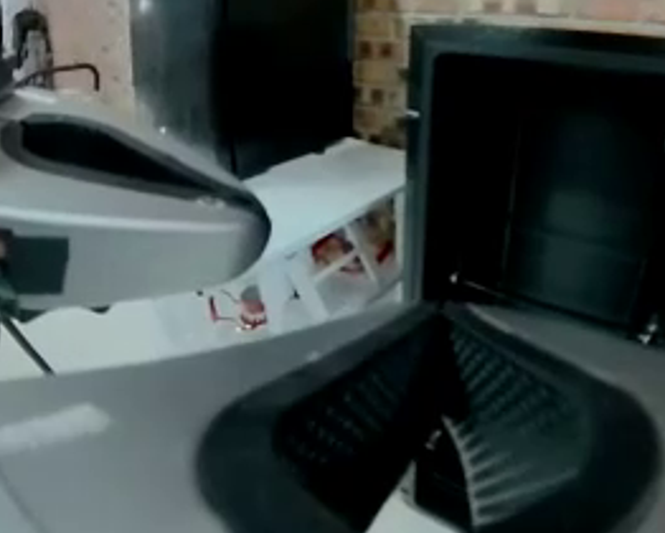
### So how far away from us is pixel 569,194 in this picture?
Close to 60.0 cm.

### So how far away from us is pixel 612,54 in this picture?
Close to 23.9 cm.

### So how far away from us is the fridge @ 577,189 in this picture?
Close to 58.5 cm.

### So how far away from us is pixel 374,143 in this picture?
Close to 96.8 cm.

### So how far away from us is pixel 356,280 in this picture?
Close to 94.6 cm.

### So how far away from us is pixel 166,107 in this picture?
Close to 80.7 cm.

